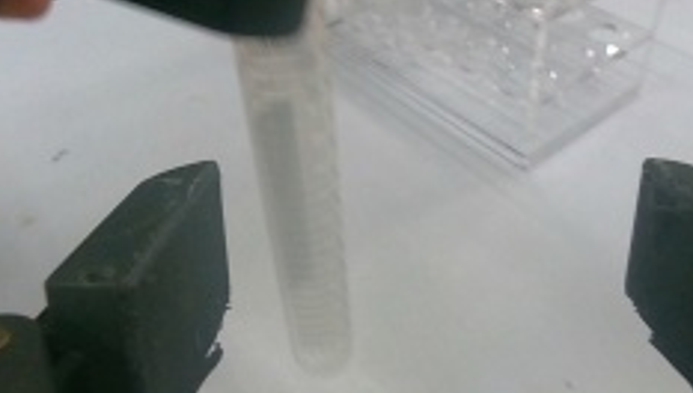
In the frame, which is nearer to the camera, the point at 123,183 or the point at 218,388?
the point at 218,388

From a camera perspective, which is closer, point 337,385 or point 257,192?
point 337,385

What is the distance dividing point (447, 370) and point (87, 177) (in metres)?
0.178

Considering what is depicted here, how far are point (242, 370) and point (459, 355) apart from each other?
2.77 inches

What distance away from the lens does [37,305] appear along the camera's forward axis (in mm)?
237

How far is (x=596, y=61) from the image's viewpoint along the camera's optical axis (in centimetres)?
26.4

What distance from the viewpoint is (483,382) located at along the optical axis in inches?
7.86

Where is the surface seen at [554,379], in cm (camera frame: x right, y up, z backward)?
(6.5, -5.7, -19.8)

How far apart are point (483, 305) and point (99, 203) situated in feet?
0.530

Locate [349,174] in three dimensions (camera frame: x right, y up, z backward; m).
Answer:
(0.002, 0.009, -0.275)

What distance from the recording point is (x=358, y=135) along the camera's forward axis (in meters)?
0.293

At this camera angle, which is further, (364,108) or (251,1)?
(364,108)

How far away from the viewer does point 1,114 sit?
0.323m

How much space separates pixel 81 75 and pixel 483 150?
0.211 meters

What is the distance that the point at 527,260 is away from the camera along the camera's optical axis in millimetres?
233

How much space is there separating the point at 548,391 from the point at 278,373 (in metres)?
0.085

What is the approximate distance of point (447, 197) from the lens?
0.259 meters

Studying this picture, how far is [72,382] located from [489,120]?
0.782 ft

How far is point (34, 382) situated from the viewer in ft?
0.209

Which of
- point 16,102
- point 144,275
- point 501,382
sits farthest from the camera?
point 16,102

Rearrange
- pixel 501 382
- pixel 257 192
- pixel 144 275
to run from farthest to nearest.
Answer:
pixel 257 192
pixel 501 382
pixel 144 275

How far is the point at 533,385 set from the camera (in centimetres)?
19.7

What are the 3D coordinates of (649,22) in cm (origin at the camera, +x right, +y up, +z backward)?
(16.4, 9.4, -34.1)
